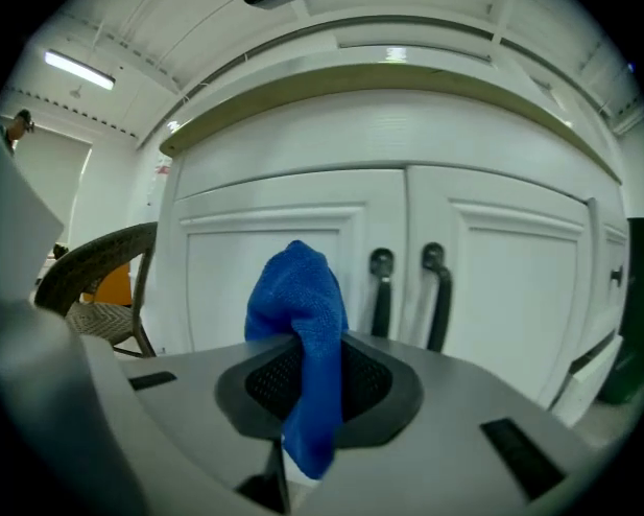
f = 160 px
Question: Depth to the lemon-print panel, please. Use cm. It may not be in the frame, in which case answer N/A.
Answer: N/A

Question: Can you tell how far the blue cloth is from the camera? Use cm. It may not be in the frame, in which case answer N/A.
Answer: I'd say 9 cm.

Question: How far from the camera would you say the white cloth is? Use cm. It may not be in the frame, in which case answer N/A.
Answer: N/A

